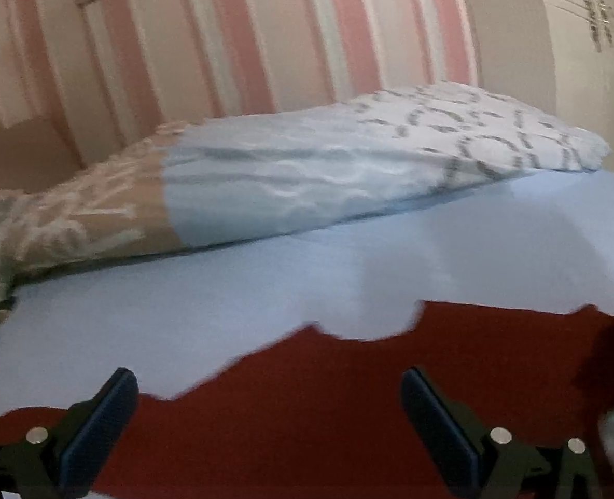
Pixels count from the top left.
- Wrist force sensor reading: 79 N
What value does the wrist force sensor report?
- The wrist force sensor reports 79 N.
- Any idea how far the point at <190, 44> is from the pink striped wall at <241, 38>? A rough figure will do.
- About 9 in
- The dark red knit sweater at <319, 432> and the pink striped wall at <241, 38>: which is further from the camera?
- The pink striped wall
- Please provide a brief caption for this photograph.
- Robot gripper above fabric on a bed
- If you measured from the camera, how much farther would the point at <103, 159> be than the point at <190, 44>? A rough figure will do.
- About 8 in
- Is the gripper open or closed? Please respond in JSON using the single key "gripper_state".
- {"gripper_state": "open"}
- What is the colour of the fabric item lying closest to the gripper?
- The fabric item closest to the gripper is dark red.
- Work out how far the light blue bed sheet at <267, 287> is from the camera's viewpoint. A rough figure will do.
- About 19 in
